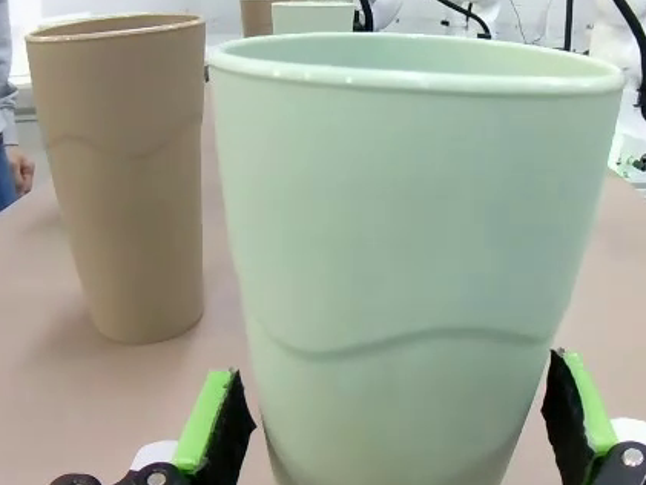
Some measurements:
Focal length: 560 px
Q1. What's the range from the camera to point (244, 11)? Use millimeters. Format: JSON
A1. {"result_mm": 883}

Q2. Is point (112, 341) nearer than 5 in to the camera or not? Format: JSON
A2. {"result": false}

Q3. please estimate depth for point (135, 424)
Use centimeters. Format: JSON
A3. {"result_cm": 23.0}

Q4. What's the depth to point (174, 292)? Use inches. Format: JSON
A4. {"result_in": 11.2}

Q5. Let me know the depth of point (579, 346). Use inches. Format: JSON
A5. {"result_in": 10.9}

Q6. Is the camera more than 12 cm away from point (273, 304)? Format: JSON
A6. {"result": false}

